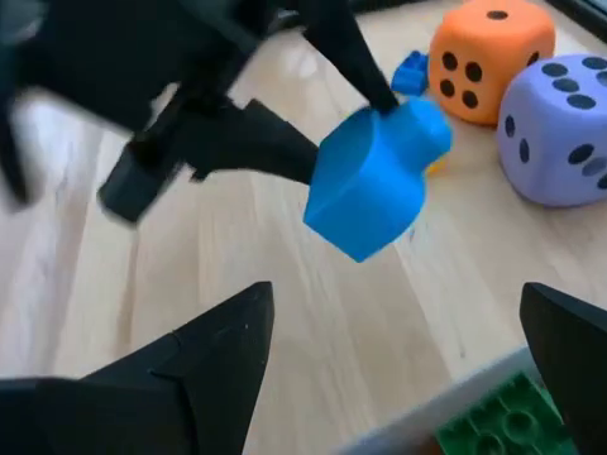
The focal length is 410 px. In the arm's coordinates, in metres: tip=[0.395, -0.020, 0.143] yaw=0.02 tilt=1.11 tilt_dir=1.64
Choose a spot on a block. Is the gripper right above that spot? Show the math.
Block: at (366, 183)
Spot straight below the gripper: (409, 445)
Offset right in the picture ~ -0.010 m
Offset up in the picture ~ 0.057 m
Picture right, in the arm's axes = (cos(yaw), sin(yaw)) = (cos(0.02), sin(0.02)) = (1.000, 0.020)
Picture up, in the arm's axes = (-sin(yaw), cos(yaw)) = (-0.020, 1.000)
Move = offset right * picture right + offset up * picture up = -0.010 * (1.000, 0.020) + 0.057 * (-0.020, 1.000) = (-0.011, 0.057) m
Target = tip + move = (0.395, -0.020) + (-0.011, 0.057) = (0.384, 0.037) m
Distance to move = sqrt((-0.011)**2 + 0.057**2) = 0.058 m
Lined up (within 0.02 m)? 0.058 >= 0.02, so no
